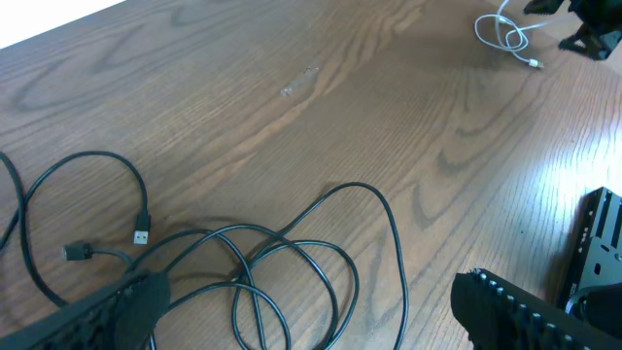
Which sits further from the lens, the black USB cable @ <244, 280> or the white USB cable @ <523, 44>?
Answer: The white USB cable
